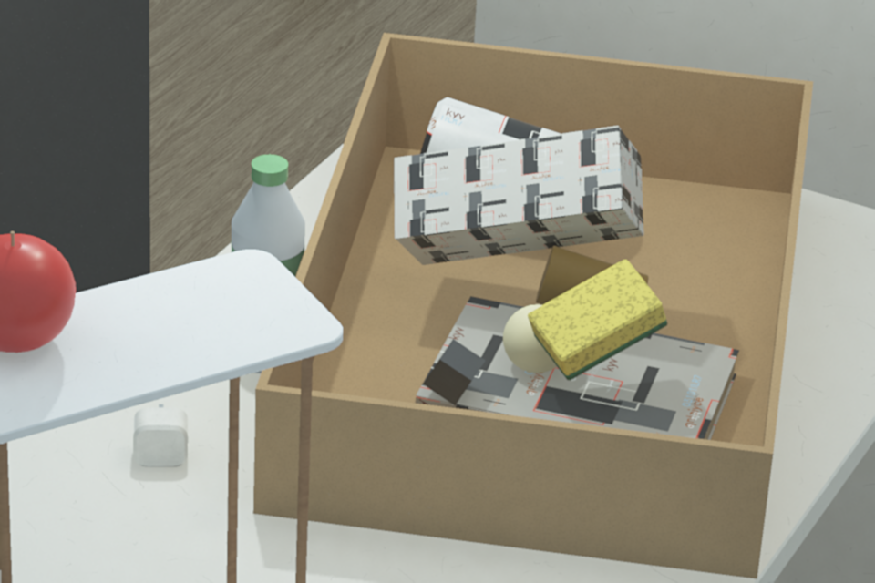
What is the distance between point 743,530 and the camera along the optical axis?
2425mm

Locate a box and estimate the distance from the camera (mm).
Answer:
(519, 196), 2632 mm

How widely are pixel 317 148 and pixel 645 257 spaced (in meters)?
1.937

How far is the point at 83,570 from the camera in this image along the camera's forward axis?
95.15 inches

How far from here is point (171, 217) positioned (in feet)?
14.902

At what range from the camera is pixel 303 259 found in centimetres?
258.5

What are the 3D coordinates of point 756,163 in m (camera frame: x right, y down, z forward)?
(0.298, -0.119, 2.931)

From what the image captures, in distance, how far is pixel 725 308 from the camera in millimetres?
2769

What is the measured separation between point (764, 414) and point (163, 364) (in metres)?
0.702

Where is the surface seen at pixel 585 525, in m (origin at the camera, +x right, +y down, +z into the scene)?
(0.115, 0.182, 2.445)

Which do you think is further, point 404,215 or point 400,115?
point 400,115

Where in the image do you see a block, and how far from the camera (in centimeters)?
[454,372], 256.1 centimeters

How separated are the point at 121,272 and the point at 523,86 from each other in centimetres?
62.4

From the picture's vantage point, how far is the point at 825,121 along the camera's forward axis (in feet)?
10.129

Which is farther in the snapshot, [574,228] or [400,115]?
[400,115]

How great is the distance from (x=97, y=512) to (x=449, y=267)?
47.1cm

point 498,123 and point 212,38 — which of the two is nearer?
point 498,123

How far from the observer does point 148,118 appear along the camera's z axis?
10.856 feet

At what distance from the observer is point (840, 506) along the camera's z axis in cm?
329.9
